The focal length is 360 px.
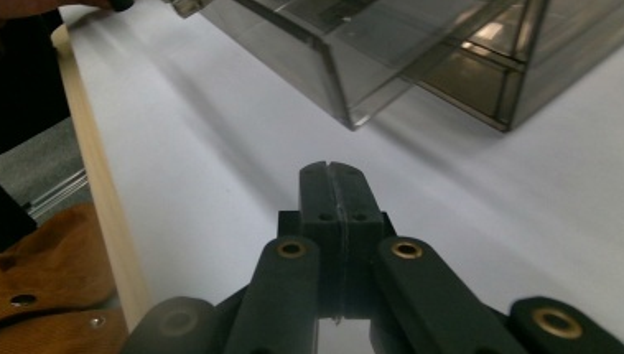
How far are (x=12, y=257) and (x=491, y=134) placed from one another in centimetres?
41.2

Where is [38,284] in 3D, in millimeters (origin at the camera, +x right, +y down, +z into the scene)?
(-216, 85, 274)

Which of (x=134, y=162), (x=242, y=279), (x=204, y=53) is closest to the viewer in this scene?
(x=242, y=279)

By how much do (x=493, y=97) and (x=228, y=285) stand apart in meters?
0.145

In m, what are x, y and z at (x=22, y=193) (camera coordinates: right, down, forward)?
(-1.138, 0.065, 1.350)

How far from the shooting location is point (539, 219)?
14.4 cm

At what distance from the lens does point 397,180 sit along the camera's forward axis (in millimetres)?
170

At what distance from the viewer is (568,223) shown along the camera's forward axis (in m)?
0.141

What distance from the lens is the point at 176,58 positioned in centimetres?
28.6

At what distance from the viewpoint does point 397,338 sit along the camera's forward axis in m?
0.065

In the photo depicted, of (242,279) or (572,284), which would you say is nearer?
(572,284)

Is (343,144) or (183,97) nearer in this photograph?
(343,144)

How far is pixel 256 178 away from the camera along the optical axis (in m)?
0.191

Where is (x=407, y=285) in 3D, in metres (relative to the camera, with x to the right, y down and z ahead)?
(0.016, 0.018, 0.061)

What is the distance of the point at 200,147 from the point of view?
0.708 feet

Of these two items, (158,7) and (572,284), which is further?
(158,7)

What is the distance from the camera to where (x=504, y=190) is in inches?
6.10

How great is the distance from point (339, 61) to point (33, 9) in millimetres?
417

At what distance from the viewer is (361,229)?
0.080 metres

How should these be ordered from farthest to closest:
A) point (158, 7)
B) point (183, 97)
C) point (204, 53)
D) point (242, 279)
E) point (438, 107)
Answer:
point (158, 7), point (204, 53), point (183, 97), point (438, 107), point (242, 279)

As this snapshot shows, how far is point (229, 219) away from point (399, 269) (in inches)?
5.01

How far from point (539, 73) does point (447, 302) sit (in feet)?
0.438

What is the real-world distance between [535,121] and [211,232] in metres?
0.165
